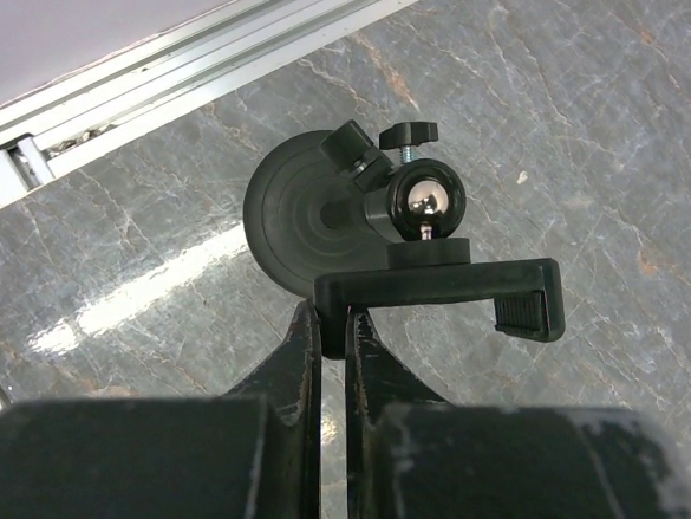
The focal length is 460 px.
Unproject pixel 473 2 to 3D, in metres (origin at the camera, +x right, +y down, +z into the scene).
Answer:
(0.094, -0.189, 0.339)

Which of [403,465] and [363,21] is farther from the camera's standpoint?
[363,21]

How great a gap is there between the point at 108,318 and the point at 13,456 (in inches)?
11.46

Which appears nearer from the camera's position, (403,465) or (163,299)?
(403,465)

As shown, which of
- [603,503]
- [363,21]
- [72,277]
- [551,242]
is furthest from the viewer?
[551,242]

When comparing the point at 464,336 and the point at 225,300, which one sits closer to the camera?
the point at 225,300

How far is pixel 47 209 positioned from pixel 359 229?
7.77 inches

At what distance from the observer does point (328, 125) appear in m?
0.319

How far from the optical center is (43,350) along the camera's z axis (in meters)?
0.285

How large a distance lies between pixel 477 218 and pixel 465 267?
0.699 feet

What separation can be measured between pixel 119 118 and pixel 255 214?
112mm

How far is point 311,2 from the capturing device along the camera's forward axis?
32.1 cm

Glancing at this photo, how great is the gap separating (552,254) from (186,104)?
0.927 feet

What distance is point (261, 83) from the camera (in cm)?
31.1

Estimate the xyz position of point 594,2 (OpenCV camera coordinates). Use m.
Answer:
(0.194, -0.199, 0.357)

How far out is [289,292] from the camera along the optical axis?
1.026 ft

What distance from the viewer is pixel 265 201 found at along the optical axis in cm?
29.4

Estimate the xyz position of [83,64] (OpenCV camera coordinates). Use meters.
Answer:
(-0.181, -0.135, 0.315)

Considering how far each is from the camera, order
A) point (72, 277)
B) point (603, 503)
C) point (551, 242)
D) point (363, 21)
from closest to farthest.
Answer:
point (603, 503)
point (72, 277)
point (363, 21)
point (551, 242)

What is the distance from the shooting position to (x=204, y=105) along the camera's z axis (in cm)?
30.4

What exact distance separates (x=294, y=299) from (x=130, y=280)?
0.106m

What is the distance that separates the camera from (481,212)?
33.8 cm

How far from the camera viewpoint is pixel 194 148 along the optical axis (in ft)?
0.992
